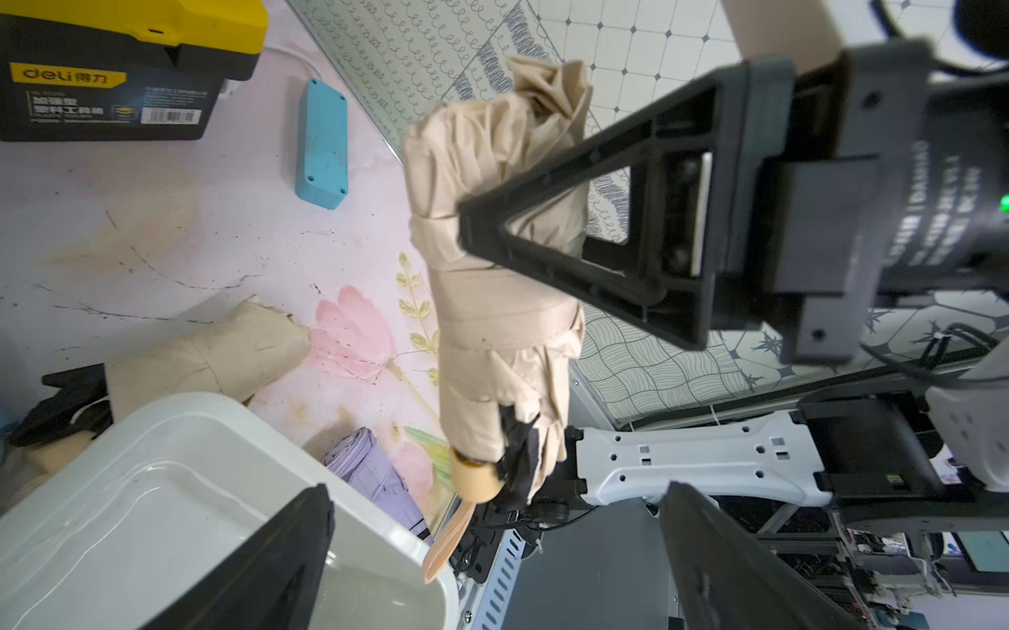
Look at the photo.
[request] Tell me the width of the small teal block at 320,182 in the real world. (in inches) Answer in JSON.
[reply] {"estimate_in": 2.2}
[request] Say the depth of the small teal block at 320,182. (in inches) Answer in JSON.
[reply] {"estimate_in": 16.1}
